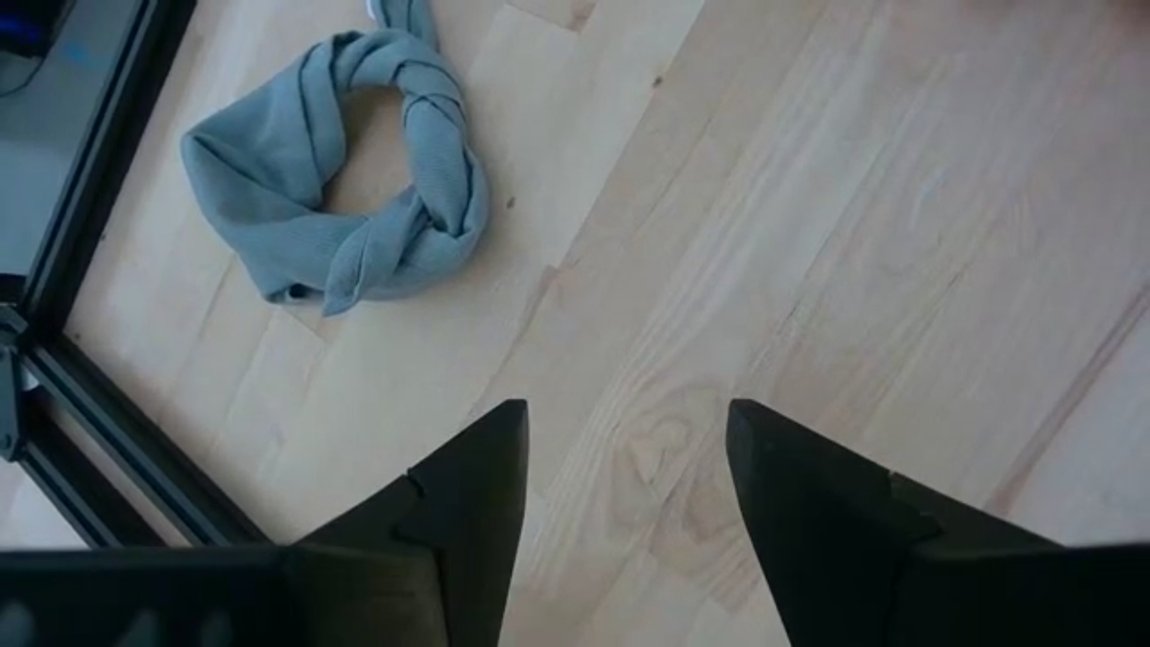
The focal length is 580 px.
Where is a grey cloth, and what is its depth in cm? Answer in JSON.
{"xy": [265, 150], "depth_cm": 29.4}
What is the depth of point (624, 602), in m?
0.25
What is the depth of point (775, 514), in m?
0.09
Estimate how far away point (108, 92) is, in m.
0.35
